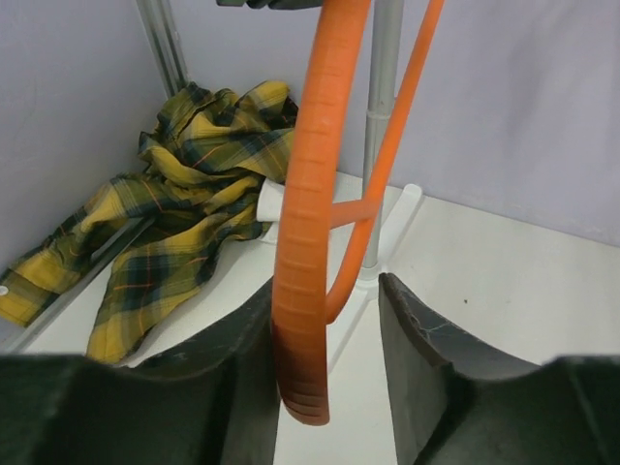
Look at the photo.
Input: Measure the surface at column 377, row 311 to the surface at column 174, row 275, straight line. (in mm)
Output: 256mm
Input: Work out how far the surface at column 137, row 29 is from the camera's viewpoint. (in mm)
Output: 621mm
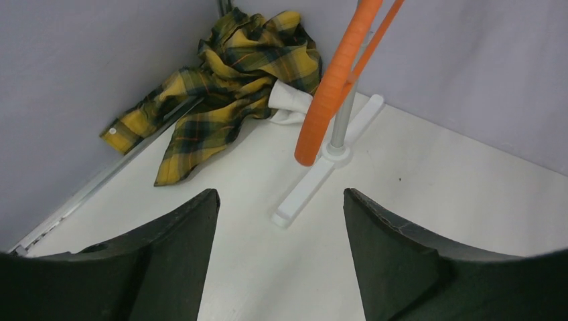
Input: Measure the surface at column 414, row 132 to the surface at column 491, row 45, straight line. (in mm)
Output: 202mm
Input: Work out how far the surface at column 23, row 33 is from the camera's viewpoint. (in mm)
Output: 414mm
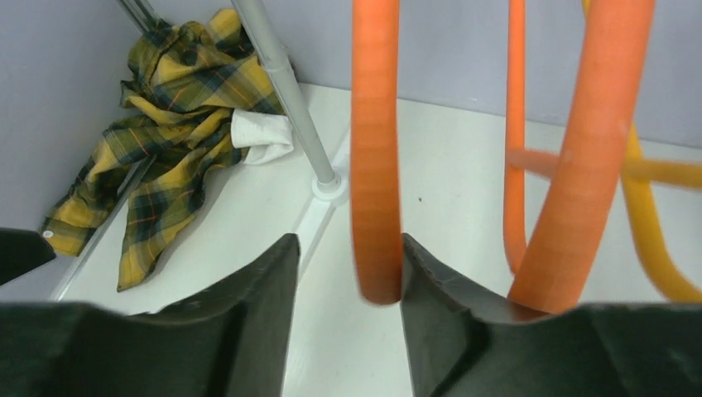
Input: Measure the surface at column 33, row 360 to the surface at column 238, row 359, straight line. (in mm)
Output: 50mm
Input: Work out how far the surface at column 238, row 359 is from the camera's viewpoint. (in mm)
Output: 78mm
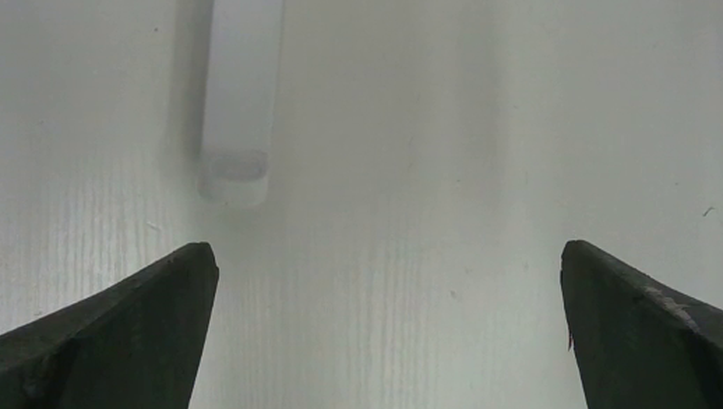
Input: Measure the surface at column 108, row 370 to the surface at column 652, row 401, straight line. (in mm)
Output: 87mm
Input: Work out how far the surface at column 652, row 401 is from the camera's viewpoint. (in mm)
Output: 97mm
